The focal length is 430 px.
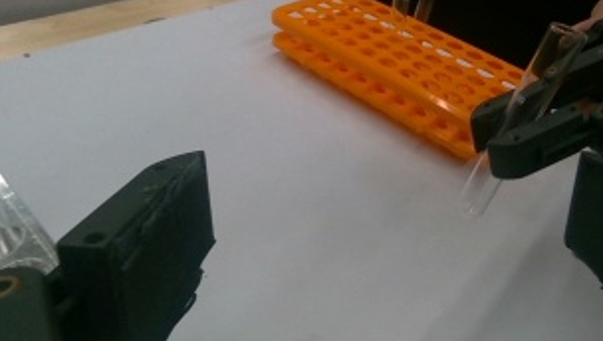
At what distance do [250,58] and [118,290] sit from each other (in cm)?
39.4

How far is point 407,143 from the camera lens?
367 millimetres

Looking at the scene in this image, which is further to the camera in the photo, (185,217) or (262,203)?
(262,203)

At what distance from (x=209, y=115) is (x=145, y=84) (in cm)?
7.0

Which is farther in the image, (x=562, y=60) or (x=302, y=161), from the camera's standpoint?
(x=302, y=161)

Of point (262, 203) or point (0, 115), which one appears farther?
point (0, 115)

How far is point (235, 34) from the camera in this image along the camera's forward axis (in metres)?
0.473

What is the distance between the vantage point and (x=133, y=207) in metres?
0.077

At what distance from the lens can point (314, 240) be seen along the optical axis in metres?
0.281

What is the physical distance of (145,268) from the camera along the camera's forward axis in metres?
0.075

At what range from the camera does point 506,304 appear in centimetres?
25.9

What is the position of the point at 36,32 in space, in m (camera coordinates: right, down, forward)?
(-0.270, -0.142, 0.464)

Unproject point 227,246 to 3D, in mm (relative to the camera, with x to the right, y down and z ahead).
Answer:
(-45, 47, 271)

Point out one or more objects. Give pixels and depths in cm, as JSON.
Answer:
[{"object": "orange rack", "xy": [401, 58], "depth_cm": 39.1}]

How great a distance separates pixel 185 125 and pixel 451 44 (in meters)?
0.266

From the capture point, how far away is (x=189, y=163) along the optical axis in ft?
0.304

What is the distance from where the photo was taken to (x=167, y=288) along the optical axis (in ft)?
0.272

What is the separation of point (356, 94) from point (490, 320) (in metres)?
0.225
